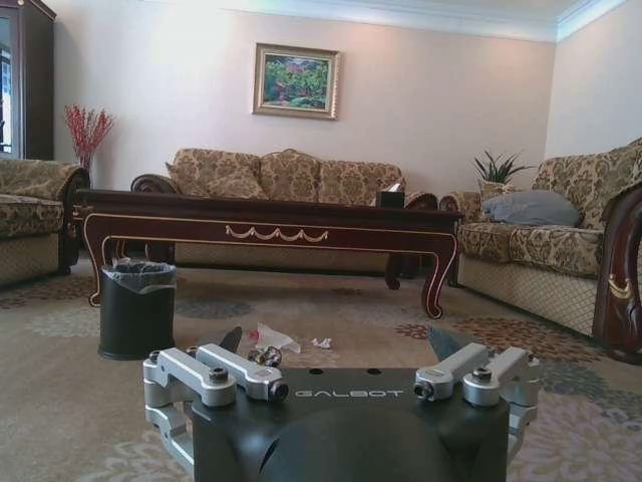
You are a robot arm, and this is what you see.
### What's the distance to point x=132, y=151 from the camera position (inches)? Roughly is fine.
144 inches

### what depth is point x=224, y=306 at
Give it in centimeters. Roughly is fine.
185 centimeters

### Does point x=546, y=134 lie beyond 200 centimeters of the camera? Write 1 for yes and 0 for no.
1

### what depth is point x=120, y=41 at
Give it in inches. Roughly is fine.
140 inches

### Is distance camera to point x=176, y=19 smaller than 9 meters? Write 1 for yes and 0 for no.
1

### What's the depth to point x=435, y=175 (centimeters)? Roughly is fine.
392 centimeters

